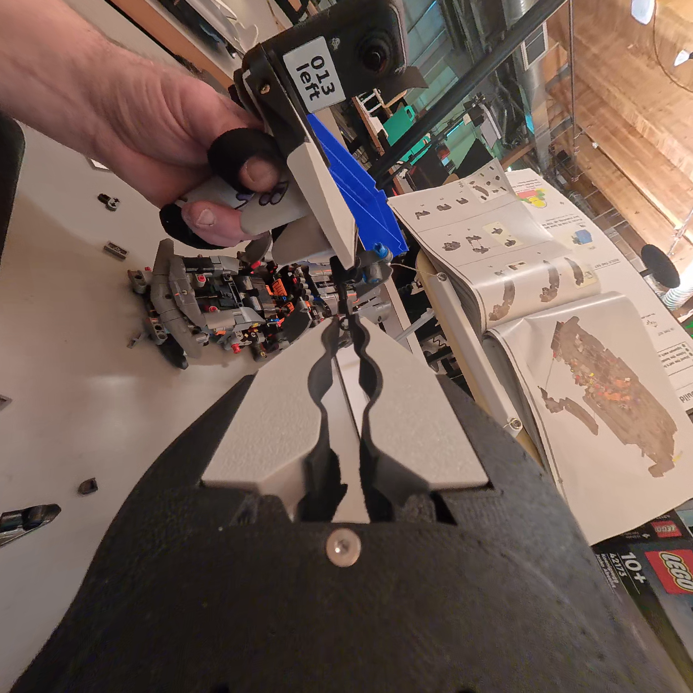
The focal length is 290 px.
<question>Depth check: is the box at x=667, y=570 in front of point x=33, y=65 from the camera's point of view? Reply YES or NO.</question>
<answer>NO.</answer>
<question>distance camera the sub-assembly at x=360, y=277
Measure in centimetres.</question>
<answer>15.1 cm.</answer>
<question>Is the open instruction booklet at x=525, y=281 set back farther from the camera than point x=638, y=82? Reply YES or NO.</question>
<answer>NO.</answer>
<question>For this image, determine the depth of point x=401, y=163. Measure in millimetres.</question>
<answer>2346 mm.</answer>
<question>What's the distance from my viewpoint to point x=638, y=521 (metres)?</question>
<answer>0.302 m.</answer>
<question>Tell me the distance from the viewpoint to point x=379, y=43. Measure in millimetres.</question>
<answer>183 mm.</answer>
